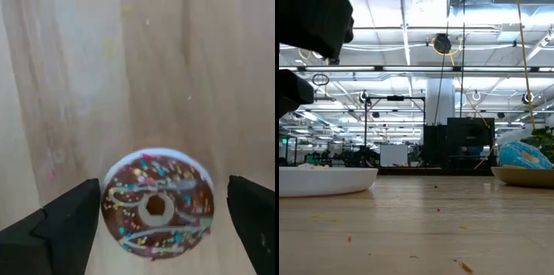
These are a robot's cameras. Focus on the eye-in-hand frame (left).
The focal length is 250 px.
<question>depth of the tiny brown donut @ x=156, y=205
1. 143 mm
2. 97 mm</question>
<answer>2</answer>
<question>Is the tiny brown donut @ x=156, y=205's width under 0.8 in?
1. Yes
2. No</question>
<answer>2</answer>
